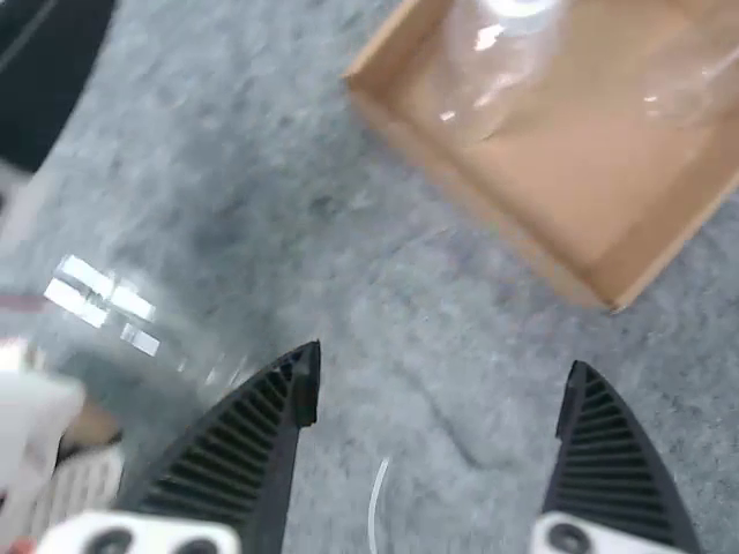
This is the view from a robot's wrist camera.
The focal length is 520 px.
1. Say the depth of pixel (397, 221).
Pixel (397, 221) appears at a camera distance of 27.6 centimeters.
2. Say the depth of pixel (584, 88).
Pixel (584, 88) appears at a camera distance of 27.9 centimeters.
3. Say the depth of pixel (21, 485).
Pixel (21, 485) appears at a camera distance of 22.6 centimeters.
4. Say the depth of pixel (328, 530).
Pixel (328, 530) appears at a camera distance of 27.3 centimeters.
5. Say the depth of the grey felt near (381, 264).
The grey felt near (381, 264) appears at a camera distance of 27.6 centimeters.
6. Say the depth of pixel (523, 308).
Pixel (523, 308) appears at a camera distance of 27.7 centimeters.
